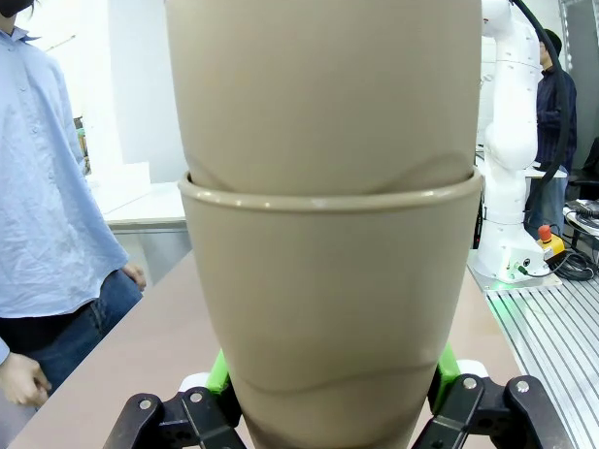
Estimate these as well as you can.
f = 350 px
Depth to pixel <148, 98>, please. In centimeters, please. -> 202.8 cm.
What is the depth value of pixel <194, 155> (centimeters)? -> 7.1 cm.
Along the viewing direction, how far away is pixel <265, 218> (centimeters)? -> 6.5 cm.
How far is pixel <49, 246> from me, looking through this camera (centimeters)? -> 49.0 cm.
